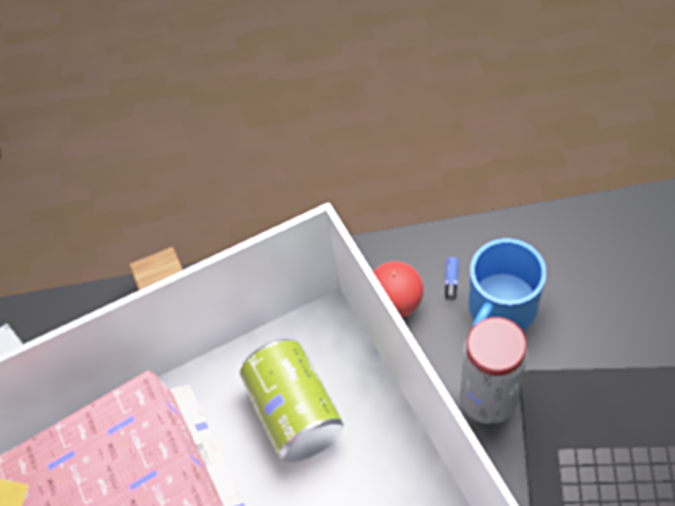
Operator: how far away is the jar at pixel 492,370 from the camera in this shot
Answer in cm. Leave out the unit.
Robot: 86.6
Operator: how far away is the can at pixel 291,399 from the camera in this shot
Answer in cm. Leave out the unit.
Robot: 93.5
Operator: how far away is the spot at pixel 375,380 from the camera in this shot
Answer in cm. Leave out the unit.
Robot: 101.7
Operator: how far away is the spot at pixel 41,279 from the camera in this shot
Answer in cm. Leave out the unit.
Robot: 224.4
